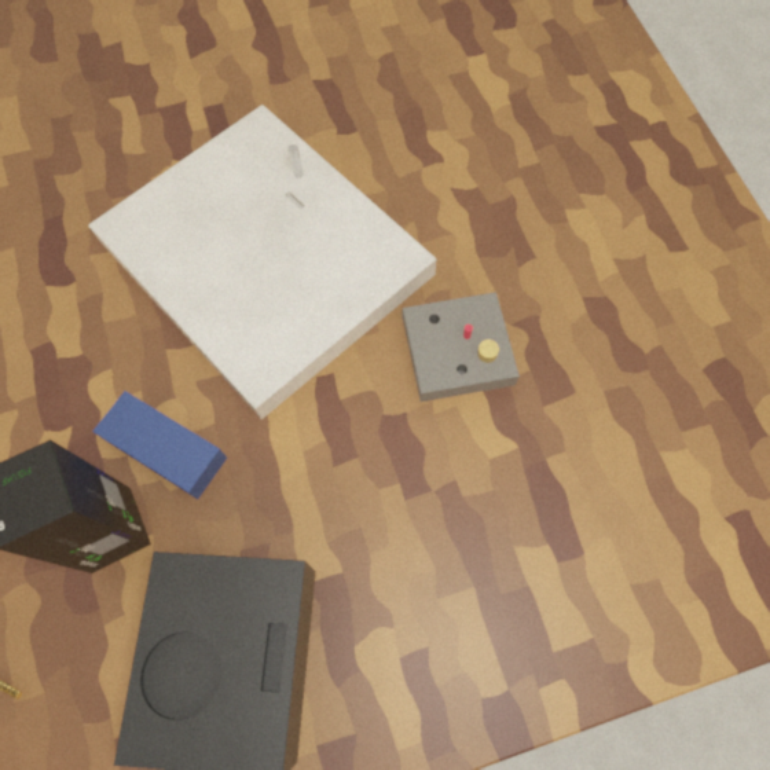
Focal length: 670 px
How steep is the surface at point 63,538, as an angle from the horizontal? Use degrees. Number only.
90
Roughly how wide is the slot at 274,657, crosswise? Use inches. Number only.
0.4
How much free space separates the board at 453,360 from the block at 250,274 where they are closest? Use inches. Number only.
0.4
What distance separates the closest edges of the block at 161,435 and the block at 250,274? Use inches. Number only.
1.4
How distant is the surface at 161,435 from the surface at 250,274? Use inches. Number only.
5.4
